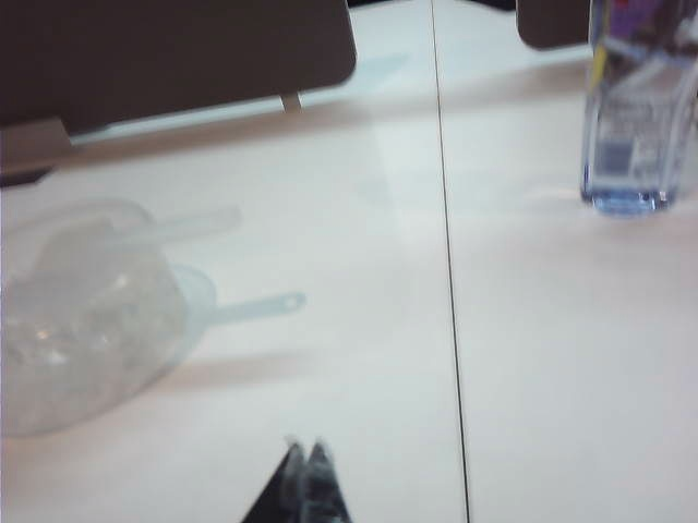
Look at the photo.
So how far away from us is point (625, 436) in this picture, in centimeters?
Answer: 21.8
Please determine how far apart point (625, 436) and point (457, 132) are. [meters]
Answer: 0.374
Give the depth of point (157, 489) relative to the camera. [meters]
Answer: 0.242
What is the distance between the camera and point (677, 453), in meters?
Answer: 0.207
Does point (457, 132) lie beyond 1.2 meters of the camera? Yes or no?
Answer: No
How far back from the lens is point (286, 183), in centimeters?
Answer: 50.2
